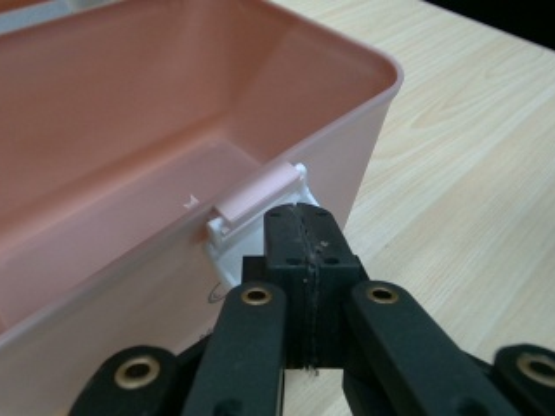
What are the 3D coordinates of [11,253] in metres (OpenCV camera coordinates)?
(-0.173, 0.030, 0.236)

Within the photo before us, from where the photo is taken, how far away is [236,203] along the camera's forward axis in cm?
11.7

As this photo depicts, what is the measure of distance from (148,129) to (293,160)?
17.7cm

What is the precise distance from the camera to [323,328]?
3.08 inches

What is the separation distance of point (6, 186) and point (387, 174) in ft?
0.894

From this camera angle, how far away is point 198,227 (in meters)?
0.116

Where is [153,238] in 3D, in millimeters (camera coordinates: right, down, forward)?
(-35, 9, 105)

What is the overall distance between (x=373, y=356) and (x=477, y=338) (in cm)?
20.6

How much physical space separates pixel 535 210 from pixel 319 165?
23.7 cm

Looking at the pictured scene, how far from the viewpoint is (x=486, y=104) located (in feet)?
1.303

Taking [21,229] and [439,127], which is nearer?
[21,229]

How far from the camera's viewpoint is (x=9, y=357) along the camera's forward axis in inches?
3.52

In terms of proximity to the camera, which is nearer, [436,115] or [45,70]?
[45,70]

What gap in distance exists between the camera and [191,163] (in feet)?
0.993

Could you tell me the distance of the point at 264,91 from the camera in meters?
0.260

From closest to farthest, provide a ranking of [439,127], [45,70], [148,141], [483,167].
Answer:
[45,70] < [148,141] < [483,167] < [439,127]

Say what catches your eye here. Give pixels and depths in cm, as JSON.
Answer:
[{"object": "white latch", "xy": [257, 212], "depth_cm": 11.8}]

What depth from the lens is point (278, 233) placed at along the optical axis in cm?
9.1
